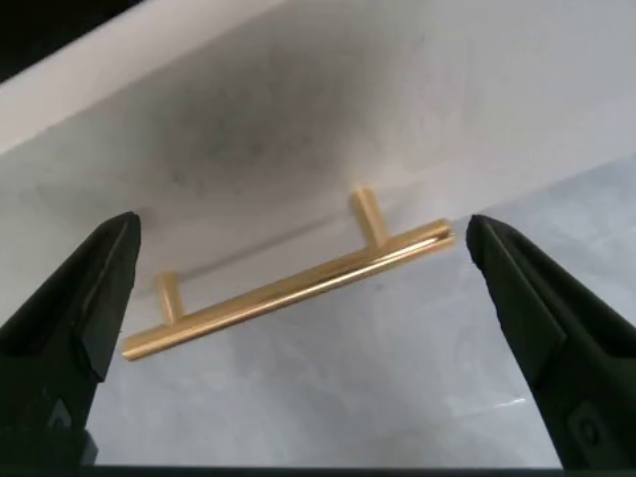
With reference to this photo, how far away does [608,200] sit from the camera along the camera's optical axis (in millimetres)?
593

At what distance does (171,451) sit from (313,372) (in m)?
0.269

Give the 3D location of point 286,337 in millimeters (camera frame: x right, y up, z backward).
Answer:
(-49, -150, -656)

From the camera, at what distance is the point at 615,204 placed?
23.27 inches

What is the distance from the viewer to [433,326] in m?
0.614

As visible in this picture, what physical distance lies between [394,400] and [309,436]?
13.5 cm

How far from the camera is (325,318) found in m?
0.647

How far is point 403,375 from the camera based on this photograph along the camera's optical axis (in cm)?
61.7

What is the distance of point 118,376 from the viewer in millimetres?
713

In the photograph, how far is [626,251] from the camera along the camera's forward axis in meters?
0.583

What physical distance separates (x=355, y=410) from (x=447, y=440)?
125 millimetres

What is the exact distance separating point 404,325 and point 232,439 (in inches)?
12.42

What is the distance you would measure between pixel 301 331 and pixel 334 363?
2.63 inches

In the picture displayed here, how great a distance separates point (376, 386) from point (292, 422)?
13.8 cm

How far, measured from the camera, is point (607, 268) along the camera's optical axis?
584 mm

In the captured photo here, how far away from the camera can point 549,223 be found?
603mm

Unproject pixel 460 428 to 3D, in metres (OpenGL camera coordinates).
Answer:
(0.188, -0.254, -0.596)

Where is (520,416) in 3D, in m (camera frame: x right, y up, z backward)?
(0.257, -0.229, -0.581)
